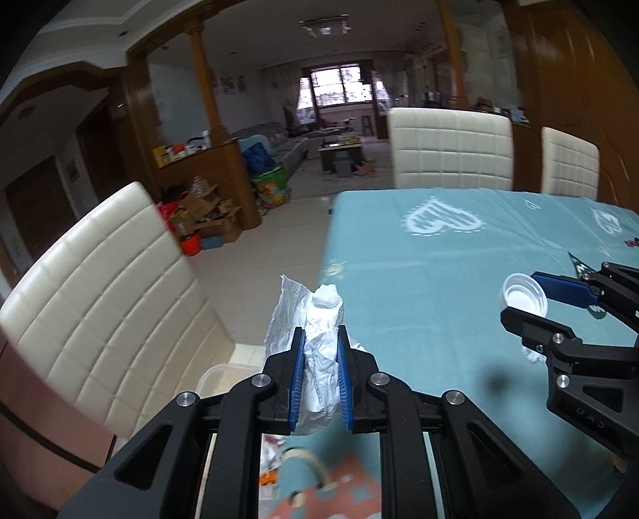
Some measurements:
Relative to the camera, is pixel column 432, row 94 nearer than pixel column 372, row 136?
Yep.
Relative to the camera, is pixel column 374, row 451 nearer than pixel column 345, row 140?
Yep.
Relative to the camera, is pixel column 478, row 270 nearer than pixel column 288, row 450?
Nope.
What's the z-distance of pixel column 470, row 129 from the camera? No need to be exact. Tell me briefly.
51 cm or so.
